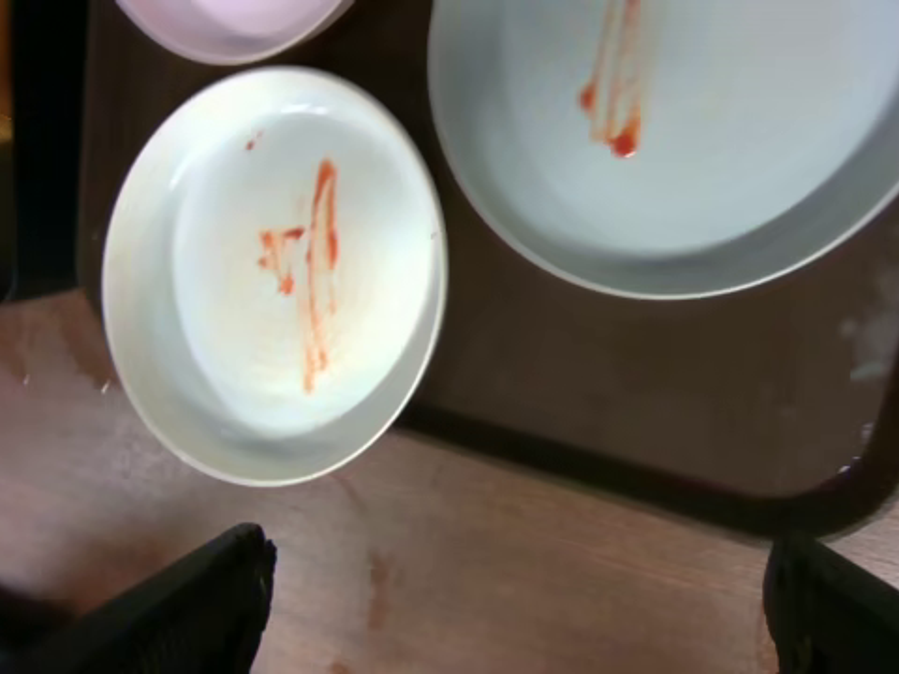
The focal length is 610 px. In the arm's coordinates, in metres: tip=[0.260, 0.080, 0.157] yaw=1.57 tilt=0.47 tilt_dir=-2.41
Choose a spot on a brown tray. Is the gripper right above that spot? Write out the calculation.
Brown tray: pixel (673, 422)
Going straight down, the gripper lands at: (645, 385)
Error right in the image: about 0.011 m
Error up in the image: about -0.015 m
Image right, in the arm's axes = (cos(yaw), sin(yaw)) = (cos(1.57), sin(1.57)) = (0.001, 1.000)
Image up, in the arm's axes = (-sin(yaw), cos(yaw)) = (-1.000, 0.001)
Move = error right * image right + error up * image up = 0.011 * (0.001, 1.000) + (-0.015) * (-1.000, 0.001) = (0.015, 0.011) m
Target = tip + move = (0.260, 0.080) + (0.015, 0.011) = (0.275, 0.091) m
Length of the move = sqrt(0.015^2 + 0.011^2) = 0.019 m
Lined up (within 0.02 m)? 0.019 < 0.02, so yes
